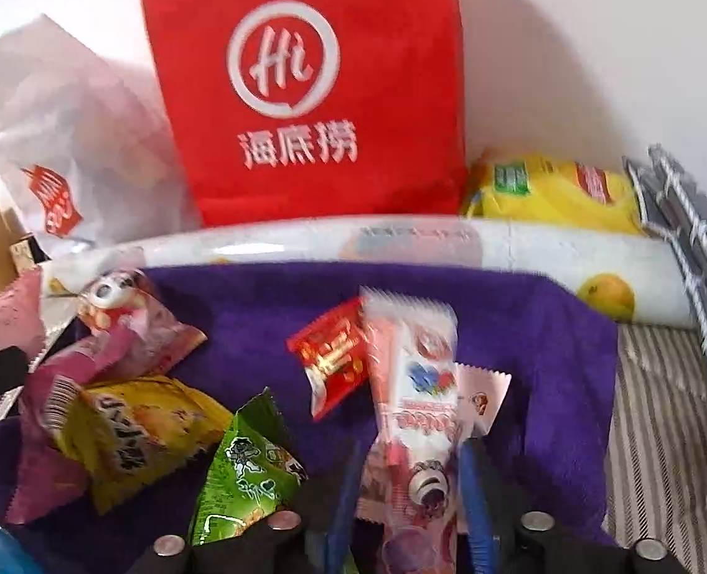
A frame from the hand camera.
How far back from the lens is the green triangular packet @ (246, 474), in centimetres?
9.2 centimetres

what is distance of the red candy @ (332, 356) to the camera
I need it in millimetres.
173 millimetres

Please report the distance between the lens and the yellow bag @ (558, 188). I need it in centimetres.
25.0 centimetres

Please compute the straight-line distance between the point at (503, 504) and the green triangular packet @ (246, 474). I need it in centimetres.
6.7 centimetres

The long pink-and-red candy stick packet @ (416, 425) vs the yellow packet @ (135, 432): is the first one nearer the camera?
yes

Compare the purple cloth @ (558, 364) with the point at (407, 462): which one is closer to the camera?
the point at (407, 462)

